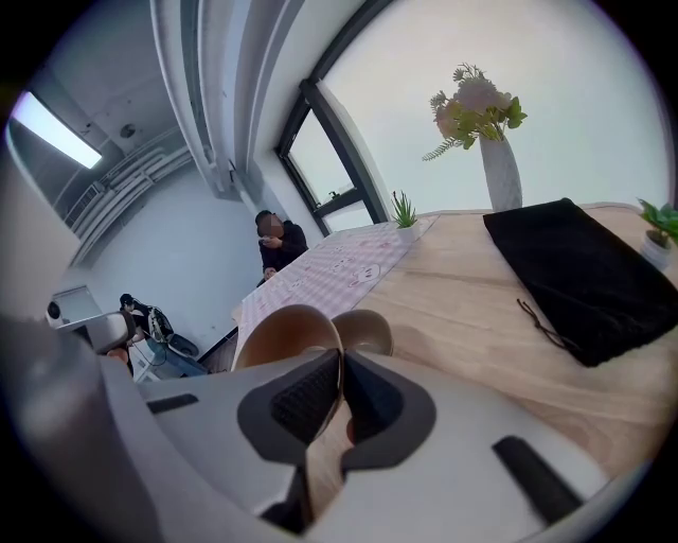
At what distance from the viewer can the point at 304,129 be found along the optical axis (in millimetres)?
1091

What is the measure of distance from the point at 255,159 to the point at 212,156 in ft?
1.624

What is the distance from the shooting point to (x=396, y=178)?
0.910 m

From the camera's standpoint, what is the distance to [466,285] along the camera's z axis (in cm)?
21.3

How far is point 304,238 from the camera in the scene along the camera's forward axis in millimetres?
1624

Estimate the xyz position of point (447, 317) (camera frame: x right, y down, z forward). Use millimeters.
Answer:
(142, 65, 192)

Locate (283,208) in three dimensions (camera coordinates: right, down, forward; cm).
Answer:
(-67.3, -68.7, 165.8)

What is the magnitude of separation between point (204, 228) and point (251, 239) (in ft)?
2.529

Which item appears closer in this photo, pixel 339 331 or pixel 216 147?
pixel 339 331

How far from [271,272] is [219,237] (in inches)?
67.16

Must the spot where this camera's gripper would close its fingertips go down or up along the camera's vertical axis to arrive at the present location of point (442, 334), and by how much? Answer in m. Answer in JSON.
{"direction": "down", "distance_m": 0.029}

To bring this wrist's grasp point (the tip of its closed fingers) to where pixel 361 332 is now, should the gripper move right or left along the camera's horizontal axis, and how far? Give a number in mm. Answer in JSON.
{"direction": "right", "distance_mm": 33}

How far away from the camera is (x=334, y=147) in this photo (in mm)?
958

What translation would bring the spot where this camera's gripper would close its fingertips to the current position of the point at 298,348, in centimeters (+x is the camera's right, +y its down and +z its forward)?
(-3.7, 2.2, 3.5)

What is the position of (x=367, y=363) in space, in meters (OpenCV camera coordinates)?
(0.014, 0.055, 0.086)

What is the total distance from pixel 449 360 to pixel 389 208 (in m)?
1.124

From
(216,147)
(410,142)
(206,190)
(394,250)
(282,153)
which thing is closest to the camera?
(394,250)

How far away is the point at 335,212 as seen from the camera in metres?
1.602

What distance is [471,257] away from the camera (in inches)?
9.93

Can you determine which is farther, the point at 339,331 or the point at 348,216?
the point at 348,216

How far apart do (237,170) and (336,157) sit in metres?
1.667

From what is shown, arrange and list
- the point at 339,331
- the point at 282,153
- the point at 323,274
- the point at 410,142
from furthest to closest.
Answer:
the point at 282,153, the point at 410,142, the point at 323,274, the point at 339,331

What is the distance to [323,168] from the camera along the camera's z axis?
130.4cm

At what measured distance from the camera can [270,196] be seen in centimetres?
173.9

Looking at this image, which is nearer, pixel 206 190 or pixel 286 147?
pixel 286 147

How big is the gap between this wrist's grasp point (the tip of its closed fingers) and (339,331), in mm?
130

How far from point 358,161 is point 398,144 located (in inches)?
11.82
